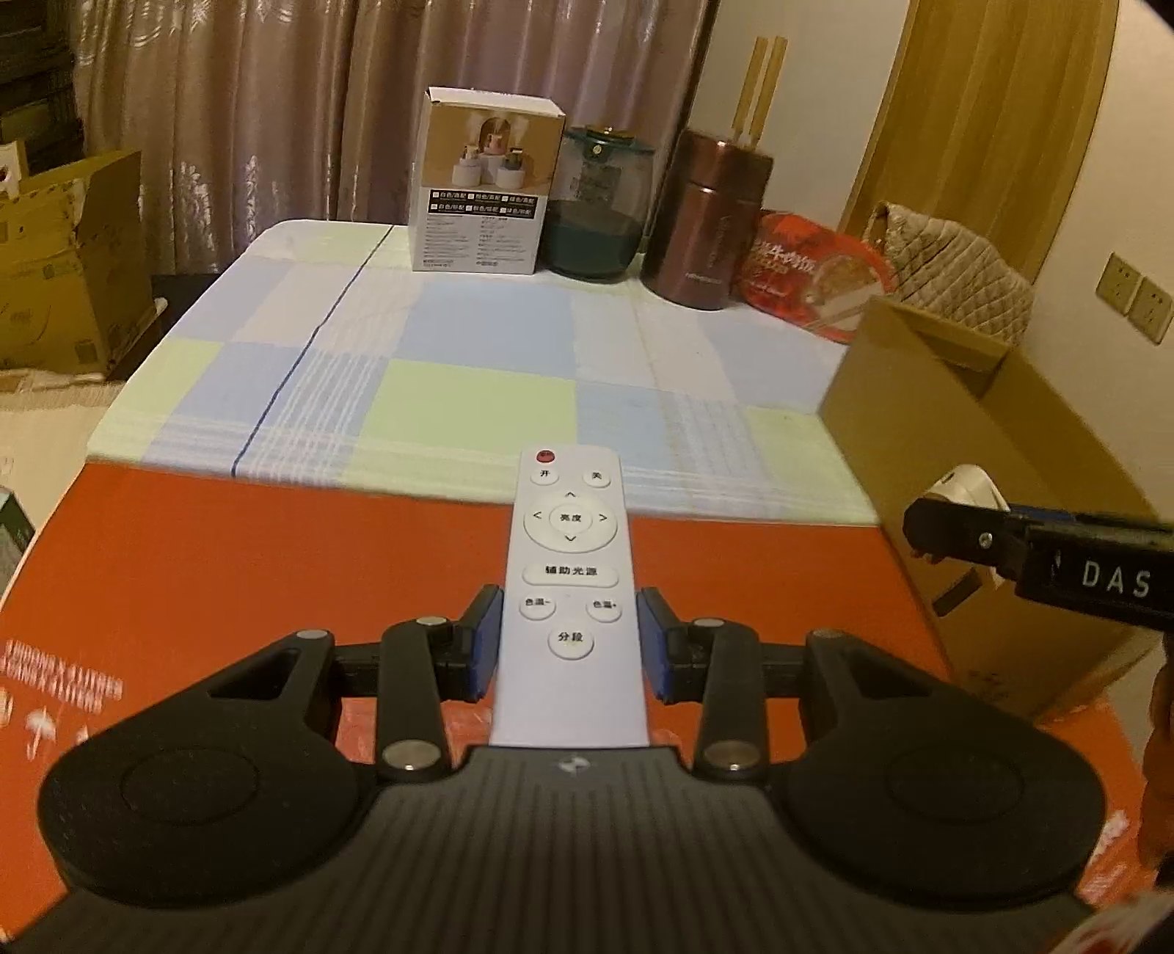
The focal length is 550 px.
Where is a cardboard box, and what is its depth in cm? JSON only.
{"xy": [486, 150], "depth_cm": 45.8}
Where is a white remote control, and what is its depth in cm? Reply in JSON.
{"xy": [569, 687], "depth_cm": 12.0}
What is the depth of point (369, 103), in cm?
105.0
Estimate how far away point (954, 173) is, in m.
0.60
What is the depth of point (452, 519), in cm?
30.8
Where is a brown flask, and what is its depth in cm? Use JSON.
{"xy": [715, 183], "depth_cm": 50.8}
